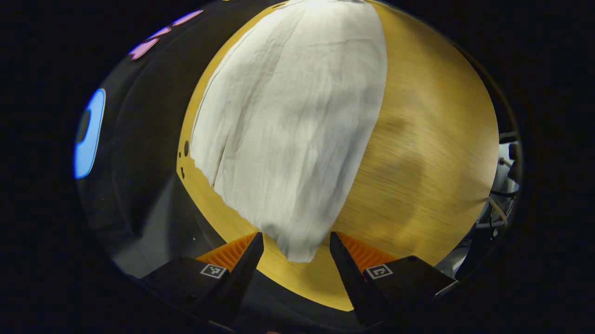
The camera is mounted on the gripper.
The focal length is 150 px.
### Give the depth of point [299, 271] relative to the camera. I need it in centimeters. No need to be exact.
roughly 15 centimeters

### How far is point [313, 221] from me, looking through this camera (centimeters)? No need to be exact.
roughly 13 centimeters

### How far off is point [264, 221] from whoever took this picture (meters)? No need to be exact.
roughly 0.17 meters

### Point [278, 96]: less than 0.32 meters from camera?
yes

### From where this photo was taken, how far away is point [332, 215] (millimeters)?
roughly 130 millimeters

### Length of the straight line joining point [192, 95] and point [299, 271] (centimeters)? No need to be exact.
roughly 60 centimeters

